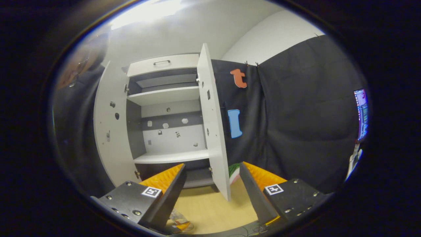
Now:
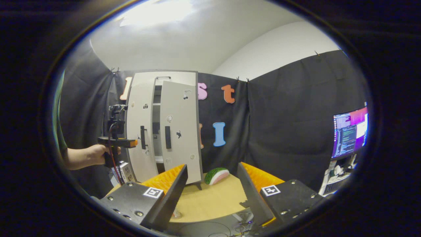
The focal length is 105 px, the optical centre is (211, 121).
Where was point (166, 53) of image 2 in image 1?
[166, 48]
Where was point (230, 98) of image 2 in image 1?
[242, 83]
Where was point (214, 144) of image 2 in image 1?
[231, 135]
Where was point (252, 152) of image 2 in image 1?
[272, 142]
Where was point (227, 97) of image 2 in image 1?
[238, 82]
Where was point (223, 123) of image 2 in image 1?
[237, 111]
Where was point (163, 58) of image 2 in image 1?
[164, 53]
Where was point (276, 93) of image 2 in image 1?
[290, 74]
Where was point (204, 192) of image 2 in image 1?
[222, 194]
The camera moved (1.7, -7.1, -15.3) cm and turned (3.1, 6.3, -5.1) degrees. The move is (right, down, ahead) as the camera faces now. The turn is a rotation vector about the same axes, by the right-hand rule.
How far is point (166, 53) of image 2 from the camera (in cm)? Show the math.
Same point in image 1: (166, 48)
Lens distortion: too large to triangulate
Depth by eye: about 171.6 cm
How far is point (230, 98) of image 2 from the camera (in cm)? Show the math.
Same point in image 1: (242, 83)
Lens distortion: too large to triangulate
Depth by eye: about 129.5 cm
